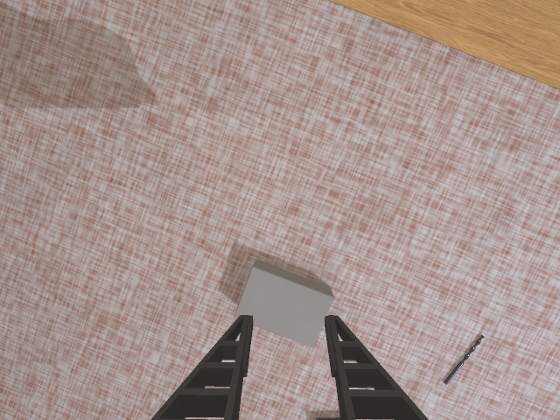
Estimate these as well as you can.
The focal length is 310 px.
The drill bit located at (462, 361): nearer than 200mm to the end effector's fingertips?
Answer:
no
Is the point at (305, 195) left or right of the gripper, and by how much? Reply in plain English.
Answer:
Roughly 19mm to the right.
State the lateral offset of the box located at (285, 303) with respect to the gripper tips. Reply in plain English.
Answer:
Around 1mm to the left.
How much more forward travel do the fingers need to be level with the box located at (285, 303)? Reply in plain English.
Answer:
Around 127mm to go.
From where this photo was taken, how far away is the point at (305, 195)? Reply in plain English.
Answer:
About 324mm from the camera.
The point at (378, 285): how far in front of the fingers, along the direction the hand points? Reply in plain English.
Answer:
About 155mm along the axis.
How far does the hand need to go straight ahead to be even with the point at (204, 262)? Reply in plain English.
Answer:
170mm in the pointing direction.
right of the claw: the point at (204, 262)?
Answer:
no
